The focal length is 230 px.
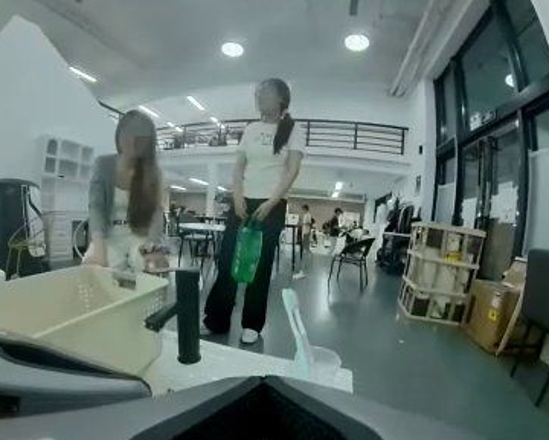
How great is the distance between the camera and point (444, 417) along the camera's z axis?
672 mm

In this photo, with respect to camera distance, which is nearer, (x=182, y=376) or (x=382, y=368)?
(x=182, y=376)

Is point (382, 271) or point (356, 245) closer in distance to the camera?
point (356, 245)

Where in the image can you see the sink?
[63,317]

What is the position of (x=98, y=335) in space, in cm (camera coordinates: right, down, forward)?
(-22.0, 13.5, 21.7)

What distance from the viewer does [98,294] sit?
0.411 metres

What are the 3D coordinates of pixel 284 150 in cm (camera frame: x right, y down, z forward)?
(5.6, -39.0, 129.0)

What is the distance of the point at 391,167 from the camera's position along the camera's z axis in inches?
204.21

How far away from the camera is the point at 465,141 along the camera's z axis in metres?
3.136

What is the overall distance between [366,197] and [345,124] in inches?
73.95

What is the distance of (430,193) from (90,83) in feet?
27.467

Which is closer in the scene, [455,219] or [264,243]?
[264,243]

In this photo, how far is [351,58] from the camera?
4760 millimetres

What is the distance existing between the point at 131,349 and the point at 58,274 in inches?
9.88

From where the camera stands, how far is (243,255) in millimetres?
1144

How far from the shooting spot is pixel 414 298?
181.0 centimetres

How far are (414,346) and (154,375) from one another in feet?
5.617

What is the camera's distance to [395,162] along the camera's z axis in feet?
16.807
